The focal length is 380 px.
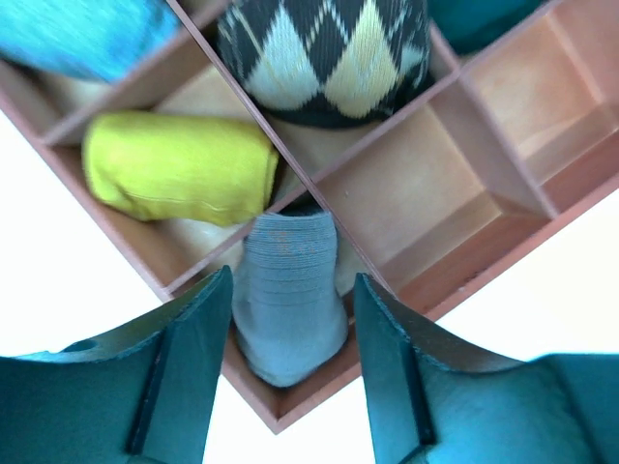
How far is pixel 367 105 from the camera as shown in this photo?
17.9 centimetres

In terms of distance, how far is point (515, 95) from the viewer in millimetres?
212

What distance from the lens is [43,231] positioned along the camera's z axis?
0.708 feet

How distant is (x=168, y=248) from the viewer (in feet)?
0.667

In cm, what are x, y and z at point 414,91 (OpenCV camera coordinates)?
(5.0, -6.8, 17.8)

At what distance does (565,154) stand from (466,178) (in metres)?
0.060

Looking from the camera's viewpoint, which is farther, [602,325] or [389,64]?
[602,325]

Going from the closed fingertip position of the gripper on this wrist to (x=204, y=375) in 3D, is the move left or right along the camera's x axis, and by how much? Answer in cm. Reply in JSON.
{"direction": "left", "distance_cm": 2.3}

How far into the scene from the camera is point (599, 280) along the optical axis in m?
0.233

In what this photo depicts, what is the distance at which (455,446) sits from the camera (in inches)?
2.21

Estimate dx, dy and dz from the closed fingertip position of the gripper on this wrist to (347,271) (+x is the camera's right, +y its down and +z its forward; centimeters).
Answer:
(2.9, 0.4, 7.0)

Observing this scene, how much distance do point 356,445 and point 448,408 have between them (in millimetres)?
219

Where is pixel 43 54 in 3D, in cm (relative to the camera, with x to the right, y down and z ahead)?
(-12.2, -8.3, 17.2)

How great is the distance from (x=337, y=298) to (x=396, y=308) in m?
0.080

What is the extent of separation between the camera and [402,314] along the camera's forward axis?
99mm

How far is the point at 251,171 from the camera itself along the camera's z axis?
171 millimetres

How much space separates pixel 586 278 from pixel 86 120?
29.1 centimetres

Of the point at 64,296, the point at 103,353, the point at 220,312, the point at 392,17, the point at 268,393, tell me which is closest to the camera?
the point at 103,353

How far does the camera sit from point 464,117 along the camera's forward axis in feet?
0.606

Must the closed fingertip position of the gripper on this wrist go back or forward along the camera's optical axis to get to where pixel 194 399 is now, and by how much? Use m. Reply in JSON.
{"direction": "back", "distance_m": 0.052}

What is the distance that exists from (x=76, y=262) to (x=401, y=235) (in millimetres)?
190

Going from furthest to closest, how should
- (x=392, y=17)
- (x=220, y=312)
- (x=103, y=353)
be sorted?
(x=392, y=17) > (x=220, y=312) > (x=103, y=353)

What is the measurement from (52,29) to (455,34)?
18.2 cm

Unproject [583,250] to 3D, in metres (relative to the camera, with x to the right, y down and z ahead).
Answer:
(0.169, 0.010, 0.230)

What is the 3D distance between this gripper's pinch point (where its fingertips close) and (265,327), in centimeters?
4.1

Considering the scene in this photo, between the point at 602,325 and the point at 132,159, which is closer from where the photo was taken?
the point at 132,159
